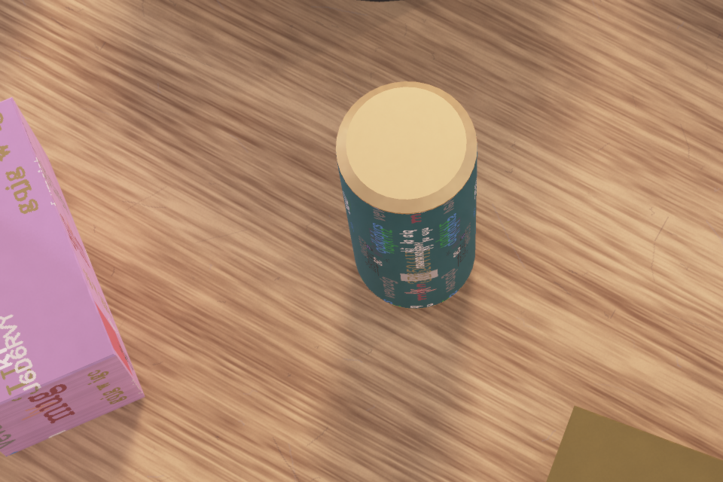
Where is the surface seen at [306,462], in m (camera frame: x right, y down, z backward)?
(-0.023, 0.094, -0.784)

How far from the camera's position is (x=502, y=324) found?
0.799m

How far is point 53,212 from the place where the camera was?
2.459ft

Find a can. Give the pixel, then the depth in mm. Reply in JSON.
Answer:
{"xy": [410, 192], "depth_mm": 678}

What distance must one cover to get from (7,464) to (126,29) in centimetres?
20.9

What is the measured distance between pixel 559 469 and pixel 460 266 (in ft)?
0.307

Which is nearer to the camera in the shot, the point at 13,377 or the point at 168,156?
the point at 13,377

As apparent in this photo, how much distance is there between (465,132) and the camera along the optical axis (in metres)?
0.684

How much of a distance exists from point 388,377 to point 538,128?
13.3 cm

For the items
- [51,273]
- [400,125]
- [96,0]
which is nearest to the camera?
[400,125]

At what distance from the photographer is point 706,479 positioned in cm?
75.2

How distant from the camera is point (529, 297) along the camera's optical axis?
80.2cm

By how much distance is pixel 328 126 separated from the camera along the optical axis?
83.2cm

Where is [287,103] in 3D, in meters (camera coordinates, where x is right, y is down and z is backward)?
(-0.034, -0.063, -0.837)

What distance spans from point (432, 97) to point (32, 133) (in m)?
0.202

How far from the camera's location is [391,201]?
678 mm

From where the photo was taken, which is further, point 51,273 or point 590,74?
point 590,74

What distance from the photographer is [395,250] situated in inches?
28.46
